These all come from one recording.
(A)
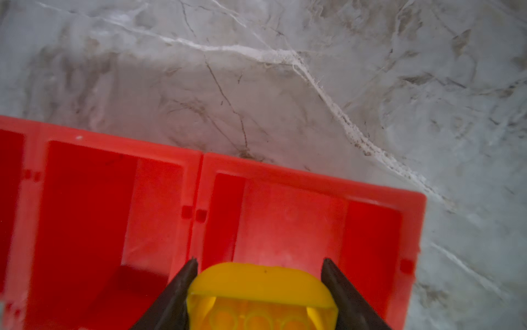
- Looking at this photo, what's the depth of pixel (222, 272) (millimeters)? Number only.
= 83
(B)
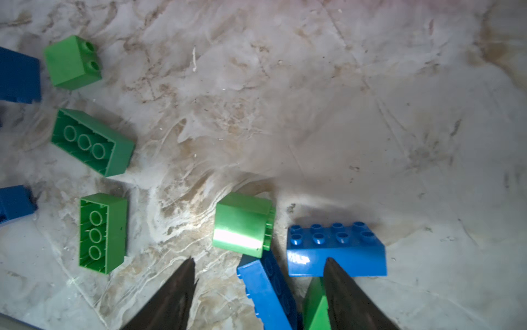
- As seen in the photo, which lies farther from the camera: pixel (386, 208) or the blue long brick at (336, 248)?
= pixel (386, 208)
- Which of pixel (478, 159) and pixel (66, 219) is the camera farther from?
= pixel (66, 219)
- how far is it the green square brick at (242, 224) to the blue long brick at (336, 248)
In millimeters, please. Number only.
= 66
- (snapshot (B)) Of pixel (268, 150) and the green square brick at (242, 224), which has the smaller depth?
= green square brick at (242, 224)
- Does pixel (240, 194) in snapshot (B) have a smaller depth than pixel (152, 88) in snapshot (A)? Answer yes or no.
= Yes.
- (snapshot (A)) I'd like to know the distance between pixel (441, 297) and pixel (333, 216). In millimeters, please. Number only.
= 109
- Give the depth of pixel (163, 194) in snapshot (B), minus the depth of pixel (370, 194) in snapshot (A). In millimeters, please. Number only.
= 84
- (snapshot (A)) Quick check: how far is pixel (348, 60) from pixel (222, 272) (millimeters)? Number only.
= 189
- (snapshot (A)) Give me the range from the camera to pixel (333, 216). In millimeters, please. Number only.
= 169
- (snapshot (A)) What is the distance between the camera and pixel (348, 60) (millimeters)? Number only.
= 170
